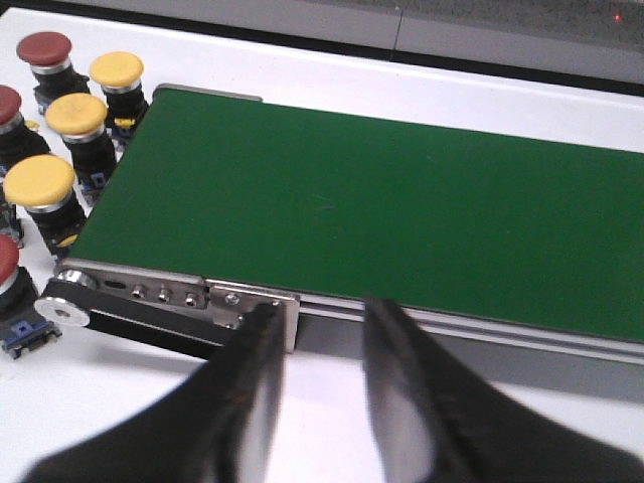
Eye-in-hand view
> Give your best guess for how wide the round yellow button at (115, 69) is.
0.037 m
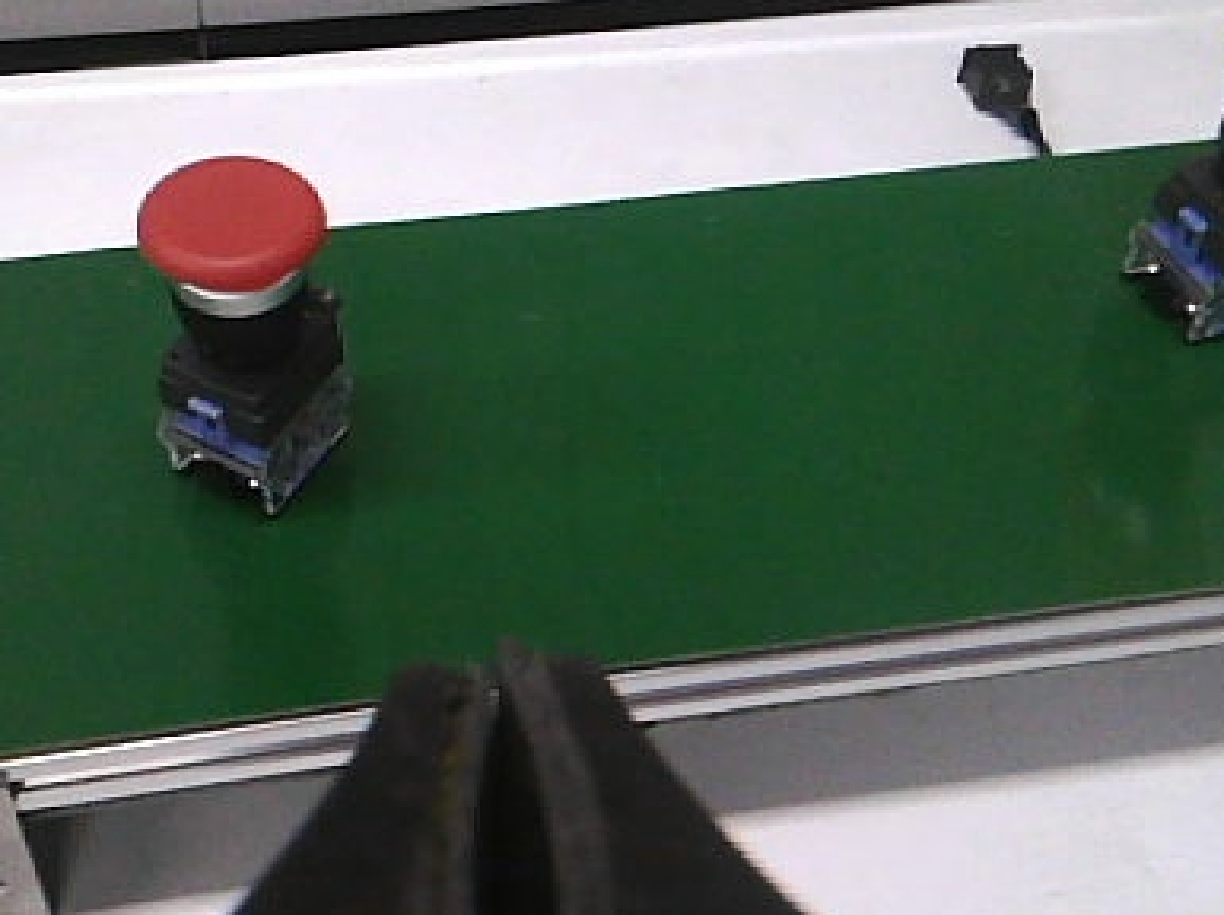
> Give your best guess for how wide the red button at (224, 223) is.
0.036 m
